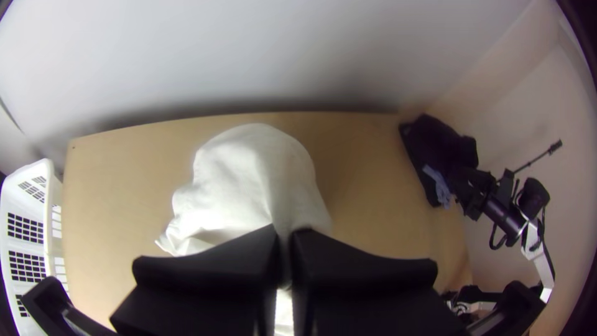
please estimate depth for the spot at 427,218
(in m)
0.556 m
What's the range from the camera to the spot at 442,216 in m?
0.583 m
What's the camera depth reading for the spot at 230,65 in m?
0.479 m
